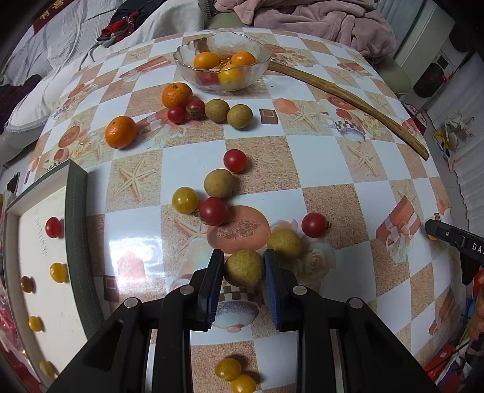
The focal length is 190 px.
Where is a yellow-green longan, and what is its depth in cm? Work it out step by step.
Pixel: (243, 268)
Edges: (243, 287), (245, 249)
Size in the image = sqrt((245 - 243)**2 + (287 - 249)**2) = 38 px
Physical size ~ 2.3 cm
Distance = focal length * physical size / size in the image = 190 * 2.3 / 38 = 11.5 cm
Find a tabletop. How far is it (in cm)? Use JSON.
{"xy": [348, 169], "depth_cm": 18.4}
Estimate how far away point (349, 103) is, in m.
0.223
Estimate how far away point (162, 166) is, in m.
0.171
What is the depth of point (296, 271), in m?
0.148
